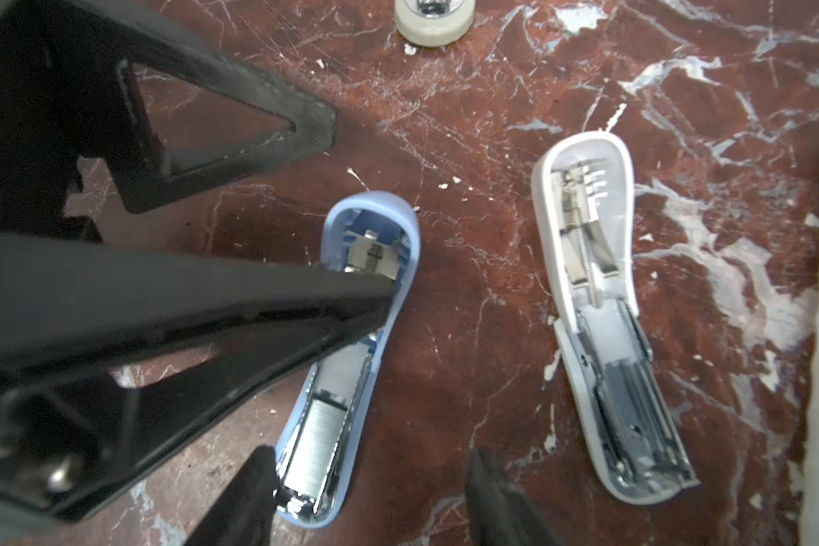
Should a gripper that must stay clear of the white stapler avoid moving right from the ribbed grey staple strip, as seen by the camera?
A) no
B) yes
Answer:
B
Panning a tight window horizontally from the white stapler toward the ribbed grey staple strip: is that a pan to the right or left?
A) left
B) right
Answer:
A
